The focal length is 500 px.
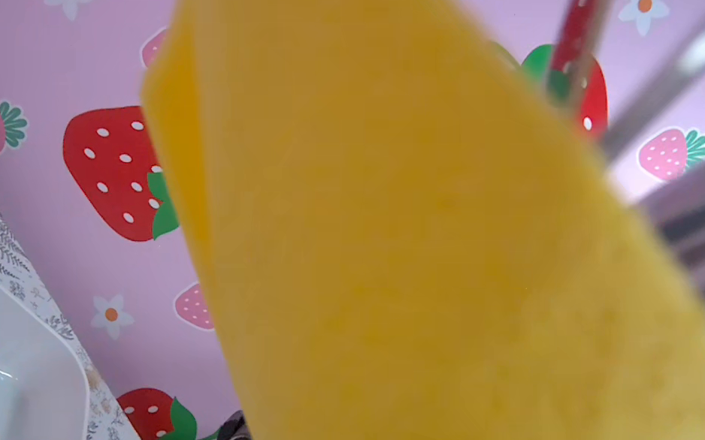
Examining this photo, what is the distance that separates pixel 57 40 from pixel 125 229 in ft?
0.792

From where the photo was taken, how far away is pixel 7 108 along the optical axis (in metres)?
0.676

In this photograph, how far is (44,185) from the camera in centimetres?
68.1

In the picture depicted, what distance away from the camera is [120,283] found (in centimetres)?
69.3

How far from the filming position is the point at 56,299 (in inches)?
26.92

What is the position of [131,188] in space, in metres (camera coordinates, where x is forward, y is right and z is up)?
(0.688, -0.306, 0.036)

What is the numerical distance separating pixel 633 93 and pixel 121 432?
789 millimetres

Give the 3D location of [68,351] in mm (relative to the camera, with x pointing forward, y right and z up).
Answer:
(481, -290, -126)

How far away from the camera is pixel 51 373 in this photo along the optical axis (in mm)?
478

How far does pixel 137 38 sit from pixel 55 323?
0.360 meters

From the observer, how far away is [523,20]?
2.332 ft

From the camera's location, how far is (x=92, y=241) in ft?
2.254

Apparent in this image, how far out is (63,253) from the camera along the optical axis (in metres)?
0.684

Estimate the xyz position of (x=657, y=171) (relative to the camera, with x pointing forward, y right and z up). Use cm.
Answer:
(72.8, 40.7, 5.3)

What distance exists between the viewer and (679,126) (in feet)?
2.383
